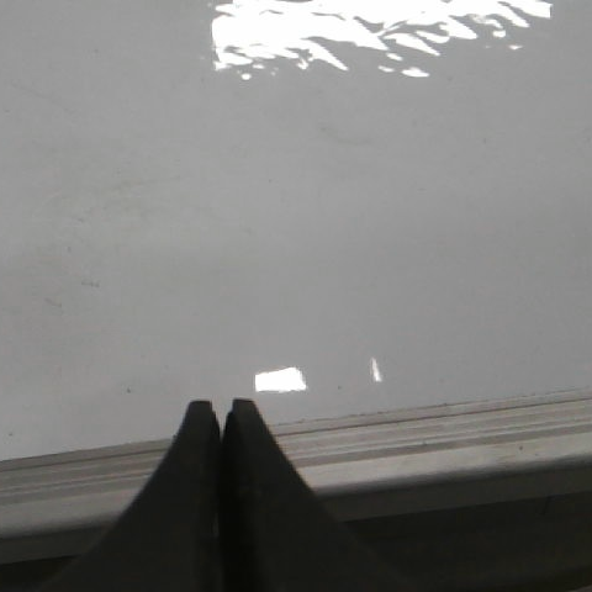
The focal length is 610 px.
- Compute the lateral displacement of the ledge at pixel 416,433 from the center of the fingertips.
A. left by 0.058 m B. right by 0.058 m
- B. right by 0.058 m
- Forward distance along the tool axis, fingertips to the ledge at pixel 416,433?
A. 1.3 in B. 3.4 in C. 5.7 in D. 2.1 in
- D. 2.1 in
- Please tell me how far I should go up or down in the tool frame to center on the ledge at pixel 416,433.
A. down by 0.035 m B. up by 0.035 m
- A. down by 0.035 m
